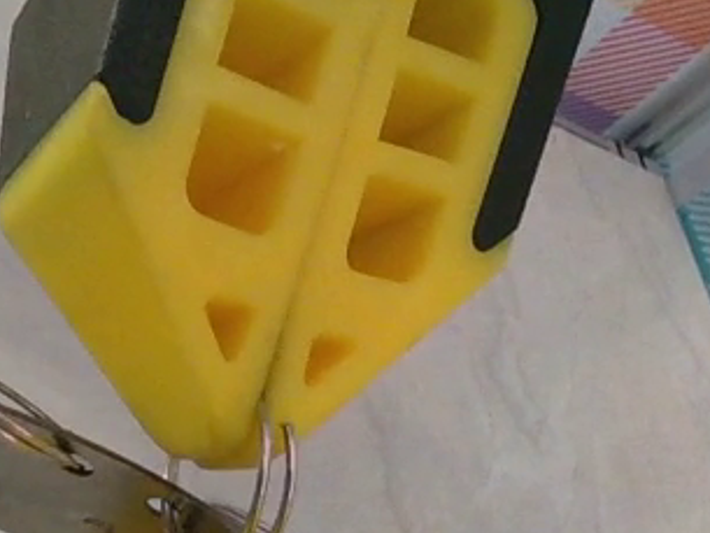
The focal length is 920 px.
[request] I need to know if point (436, 455) is closer than 30 inches to the camera.
[reply] Yes
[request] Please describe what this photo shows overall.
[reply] A yellow gripper with hollow pockets and dark side pieces fills much of the view, above a pale surface with faint marbling. Near the bottom left, a metal strip with holes has shiny wire loops on it. Colorful patterned material is visible at the upper right.
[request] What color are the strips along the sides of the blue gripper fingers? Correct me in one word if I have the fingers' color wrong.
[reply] Yellow
[request] Are the camera and point (639, 427) separated by more than 11 inches?
[reply] Yes
[request] So how far away from us is the pale marbled tabletop at pixel (601, 445) in this picture? Give it in inches. Tell me briefly.
[reply] Roughly 22.5 inches from the viewpoint.
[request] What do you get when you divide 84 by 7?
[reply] Dividing 84 by 7 gives 12.
